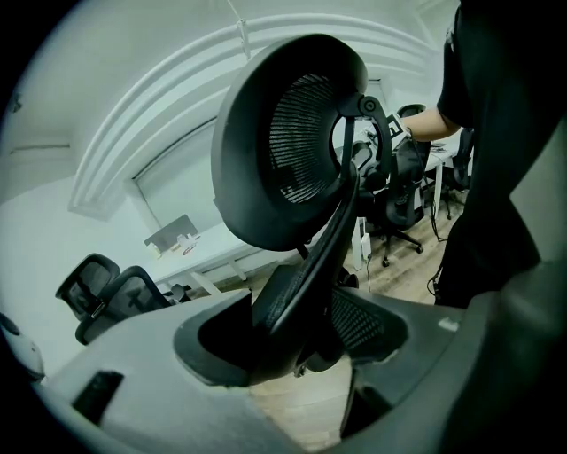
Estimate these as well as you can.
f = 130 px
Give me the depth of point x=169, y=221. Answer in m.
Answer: The depth is 1.392 m.
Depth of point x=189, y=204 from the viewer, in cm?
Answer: I'd say 136.5 cm.
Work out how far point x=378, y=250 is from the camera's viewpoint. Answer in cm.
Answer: Looks like 116.5 cm.
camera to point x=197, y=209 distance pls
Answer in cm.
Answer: Looks like 140.9 cm.
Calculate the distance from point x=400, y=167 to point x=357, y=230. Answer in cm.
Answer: That's roughly 52.6 cm.
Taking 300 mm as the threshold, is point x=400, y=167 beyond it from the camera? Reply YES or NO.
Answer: YES.
